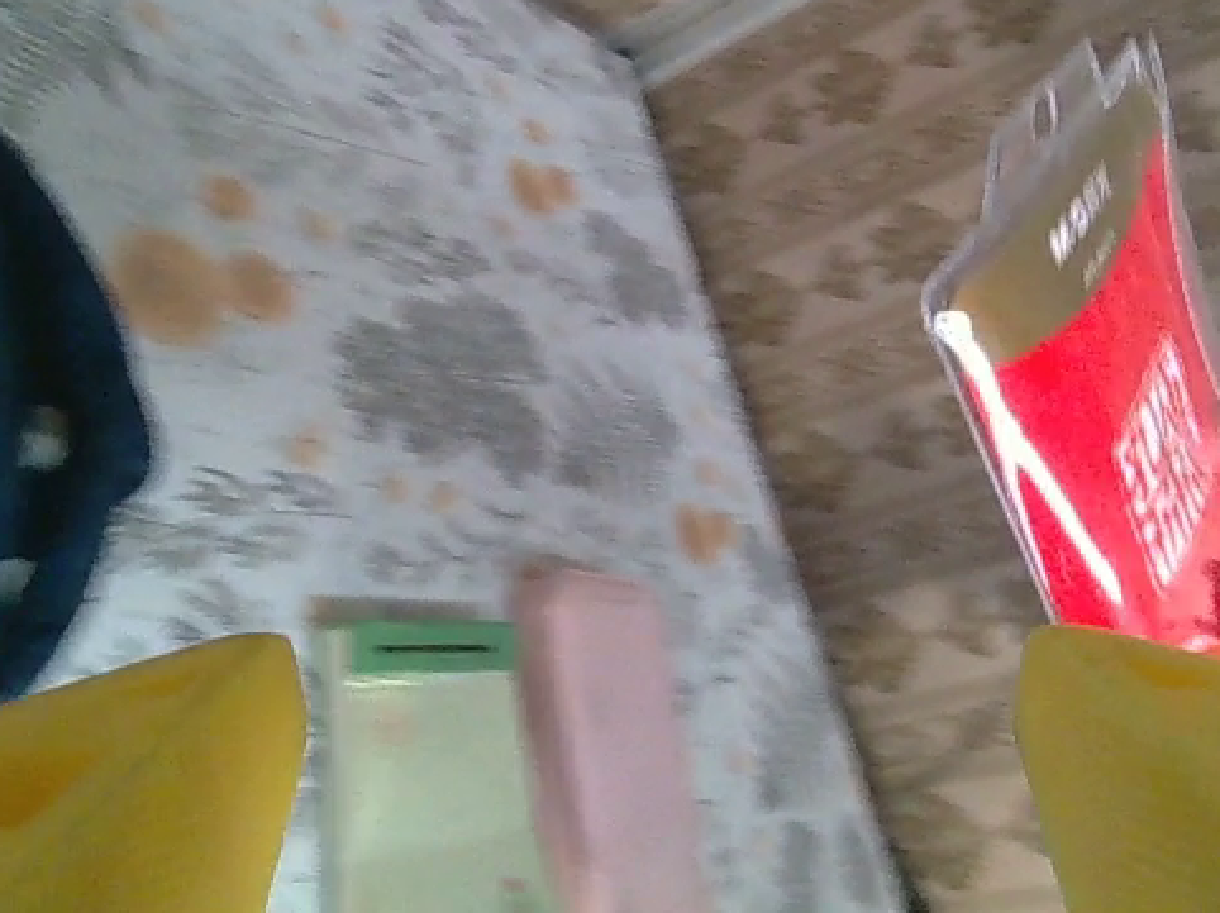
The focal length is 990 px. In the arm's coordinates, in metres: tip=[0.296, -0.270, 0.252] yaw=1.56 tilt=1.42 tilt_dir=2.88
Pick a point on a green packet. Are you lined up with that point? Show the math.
Green packet: at (429, 797)
Going straight down, the gripper lands: left of the picture
Error right in the picture ~ 0.184 m
Error up in the picture ~ 0.093 m
Picture right, in the arm's axes = (cos(yaw), sin(yaw)) = (cos(1.56), sin(1.56)) = (0.011, 1.000)
Picture up, in the arm's axes = (-sin(yaw), cos(yaw)) = (-1.000, 0.011)
Move = error right * picture right + error up * picture up = 0.184 * (0.011, 1.000) + 0.093 * (-1.000, 0.011) = (-0.091, 0.185) m
Goal = tip + move = (0.296, -0.270) + (-0.091, 0.185) = (0.205, -0.085) m
Distance to move = sqrt((-0.091)**2 + 0.185**2) = 0.206 m
Lined up (within 0.02 m)? 0.206 >= 0.02, so no
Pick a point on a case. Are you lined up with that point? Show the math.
Case: at (621, 830)
Going straight down, the gripper lands: left of the picture
Error right in the picture ~ 0.295 m
Error up in the picture ~ 0.113 m
Picture right, in the arm's axes = (cos(yaw), sin(yaw)) = (cos(1.56), sin(1.56)) = (0.011, 1.000)
Picture up, in the arm's axes = (-sin(yaw), cos(yaw)) = (-1.000, 0.011)
Move = error right * picture right + error up * picture up = 0.295 * (0.011, 1.000) + 0.113 * (-1.000, 0.011) = (-0.110, 0.296) m
Goal = tip + move = (0.296, -0.270) + (-0.110, 0.296) = (0.186, 0.026) m
Distance to move = sqrt((-0.110)**2 + 0.296**2) = 0.316 m
Lined up (within 0.02 m)? 0.316 >= 0.02, so no
